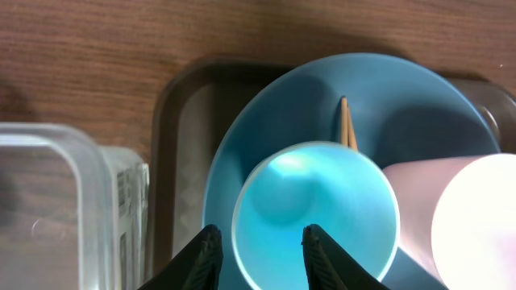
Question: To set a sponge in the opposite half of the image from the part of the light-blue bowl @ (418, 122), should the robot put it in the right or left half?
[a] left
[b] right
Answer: [a]

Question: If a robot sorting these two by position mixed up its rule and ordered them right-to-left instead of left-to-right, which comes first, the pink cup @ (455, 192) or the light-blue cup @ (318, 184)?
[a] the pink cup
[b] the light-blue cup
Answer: [a]

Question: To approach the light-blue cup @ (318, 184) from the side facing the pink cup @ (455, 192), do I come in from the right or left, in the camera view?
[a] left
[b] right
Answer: [b]

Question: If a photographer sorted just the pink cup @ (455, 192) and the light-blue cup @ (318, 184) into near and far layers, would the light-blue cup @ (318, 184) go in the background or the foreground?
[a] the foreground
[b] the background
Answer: [b]

